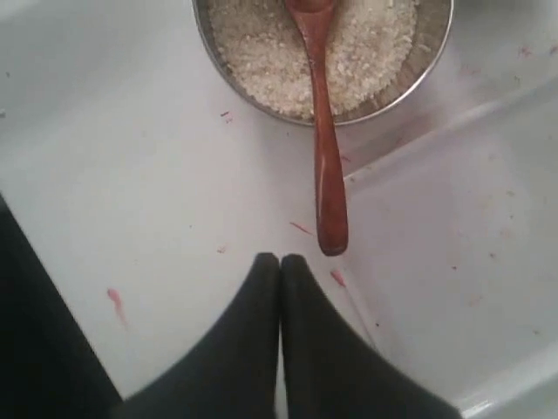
Sliding the steel bowl located at [436, 52] straight sideways out of the frame, which way is the longer trip, right or left? left
If air were blown at the steel bowl located at [436, 52] from the photo's middle outward, which way would the steel bowl located at [436, 52] be pushed, left or right? right
